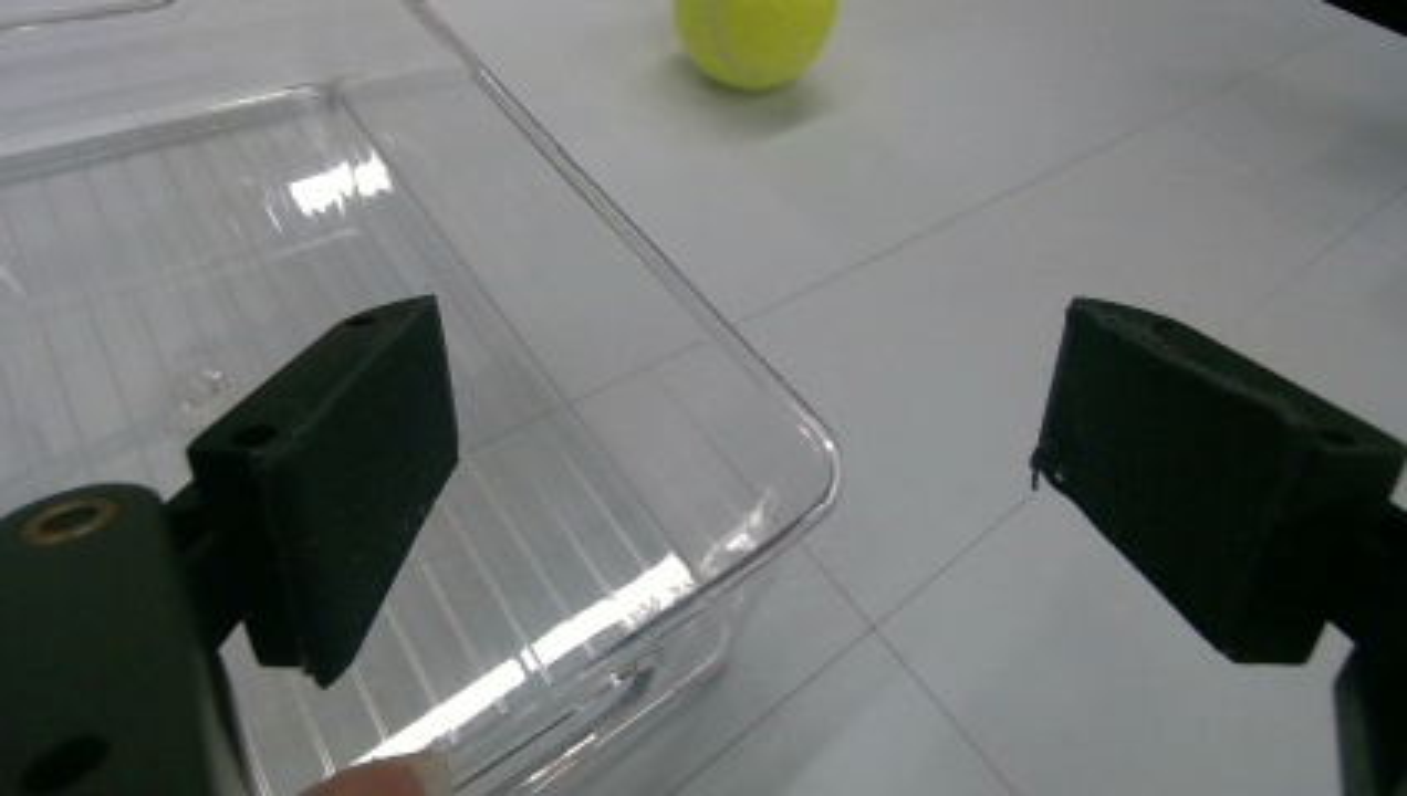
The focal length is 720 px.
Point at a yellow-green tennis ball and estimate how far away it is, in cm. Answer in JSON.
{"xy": [754, 41], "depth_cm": 26.7}
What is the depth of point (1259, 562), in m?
0.068
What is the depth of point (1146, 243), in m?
0.277
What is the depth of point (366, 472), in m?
0.079
